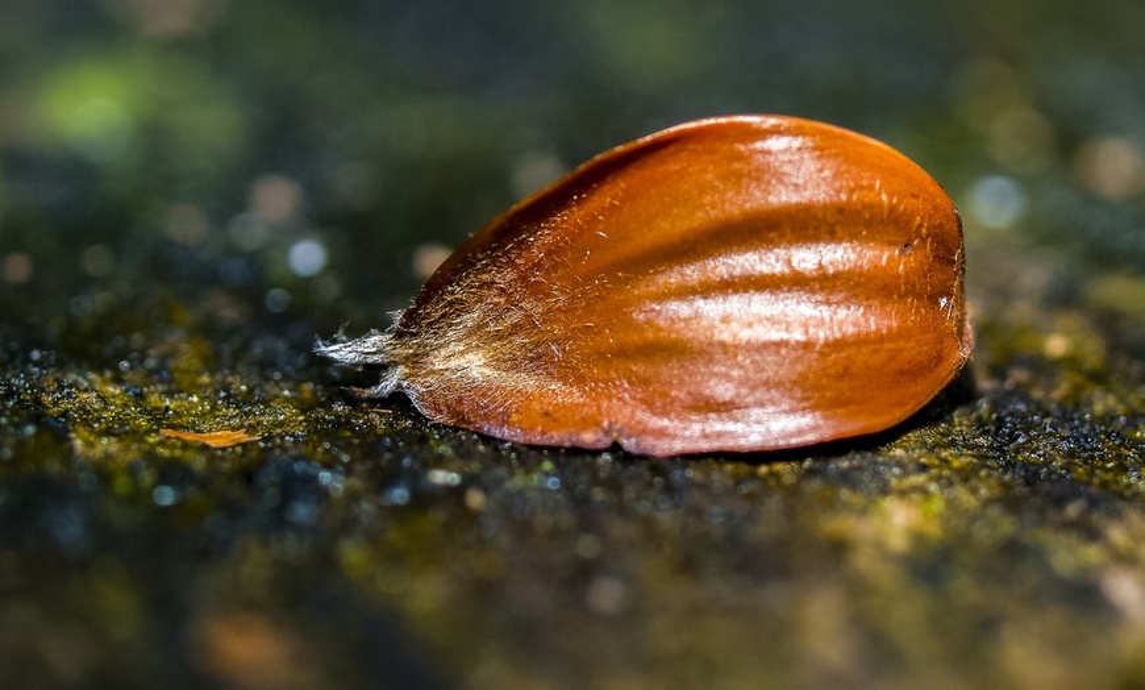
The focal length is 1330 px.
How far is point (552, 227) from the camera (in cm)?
3.2
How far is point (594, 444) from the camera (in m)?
0.031
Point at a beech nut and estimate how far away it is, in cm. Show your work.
Position in the image: (692, 300)
Edge pixels: (324, 353), (961, 253)
Span in pixels = sqrt((961 - 324)^2 + (353 - 253)^2) = 645 px
Real span: about 1.6 cm
Distance from the camera = focal length * real span / span in pixels = 1330 * 1.6 / 645 = 3.3 cm
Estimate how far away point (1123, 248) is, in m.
0.046
